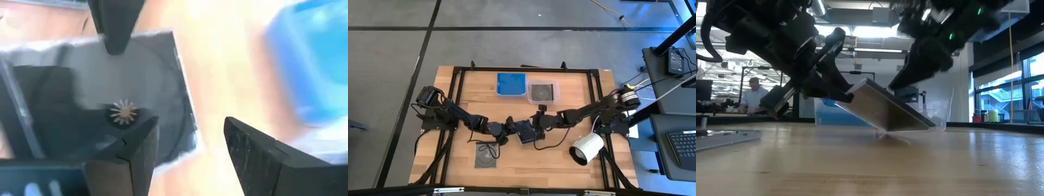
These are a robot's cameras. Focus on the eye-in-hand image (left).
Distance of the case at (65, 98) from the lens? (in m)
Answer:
Roughly 0.124 m from the viewpoint.
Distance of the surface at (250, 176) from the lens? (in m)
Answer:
Roughly 0.077 m from the viewpoint.
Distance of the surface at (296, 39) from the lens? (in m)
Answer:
Roughly 0.233 m from the viewpoint.
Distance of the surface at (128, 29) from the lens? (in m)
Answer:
Roughly 0.137 m from the viewpoint.
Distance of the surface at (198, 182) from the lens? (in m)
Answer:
Roughly 0.173 m from the viewpoint.
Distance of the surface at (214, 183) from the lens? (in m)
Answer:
Roughly 0.176 m from the viewpoint.
